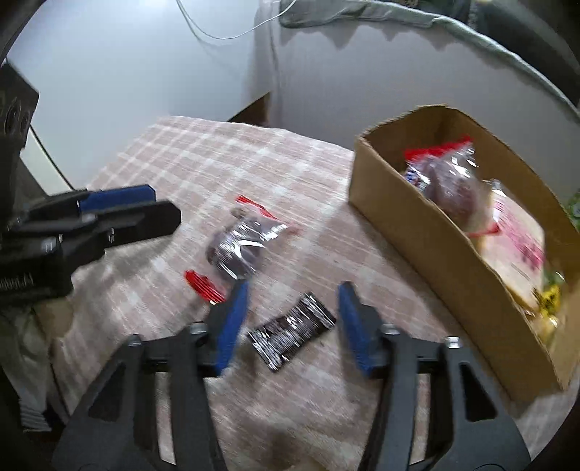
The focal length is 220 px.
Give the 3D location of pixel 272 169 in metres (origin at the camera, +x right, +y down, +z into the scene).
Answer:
(-0.018, -0.057, 0.211)

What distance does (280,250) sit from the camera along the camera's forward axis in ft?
0.534

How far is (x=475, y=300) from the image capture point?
9.2 centimetres

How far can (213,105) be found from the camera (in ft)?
1.530

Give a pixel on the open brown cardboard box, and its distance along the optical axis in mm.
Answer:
(428, 232), 111 mm

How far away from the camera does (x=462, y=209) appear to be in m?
0.105

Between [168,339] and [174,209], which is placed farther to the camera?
[174,209]

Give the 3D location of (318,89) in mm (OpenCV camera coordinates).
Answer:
(81, -405, 555)

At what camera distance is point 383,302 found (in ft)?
0.444

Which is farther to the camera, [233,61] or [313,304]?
[233,61]

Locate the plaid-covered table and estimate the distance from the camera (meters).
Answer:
(174, 159), 0.238 meters

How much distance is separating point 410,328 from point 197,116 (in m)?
0.541

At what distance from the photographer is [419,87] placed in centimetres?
40.1

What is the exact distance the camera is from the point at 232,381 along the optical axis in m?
0.112

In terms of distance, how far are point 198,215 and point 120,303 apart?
10.7 cm

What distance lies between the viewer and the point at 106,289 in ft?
0.475

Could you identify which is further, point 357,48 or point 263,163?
point 357,48

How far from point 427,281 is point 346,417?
0.107 metres

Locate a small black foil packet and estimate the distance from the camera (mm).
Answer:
[292,332], 123 mm

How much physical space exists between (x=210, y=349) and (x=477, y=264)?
0.128 metres
